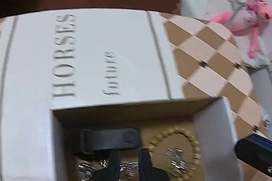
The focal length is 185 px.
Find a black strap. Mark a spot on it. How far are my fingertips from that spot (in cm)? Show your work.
Where the fingertips would meet: at (126, 154), depth ≈ 13.1 cm
Black strap: at (109, 141), depth ≈ 16.1 cm
Ahead = object depth − fingertip depth = 16.1 − 13.1 = 3.0 cm
Right of the fingertips ≈ -1.5 cm
Down from the fingertips ≈ -0.4 cm
Straight-line distance = √(ahead² + right² + down²) = √(3.0² + (-1.5)² + (-0.4)²) = 3.4 cm
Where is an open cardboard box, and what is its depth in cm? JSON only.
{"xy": [219, 142], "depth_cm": 18.9}
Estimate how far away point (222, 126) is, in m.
0.18
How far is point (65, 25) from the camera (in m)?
0.25
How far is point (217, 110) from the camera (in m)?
0.19
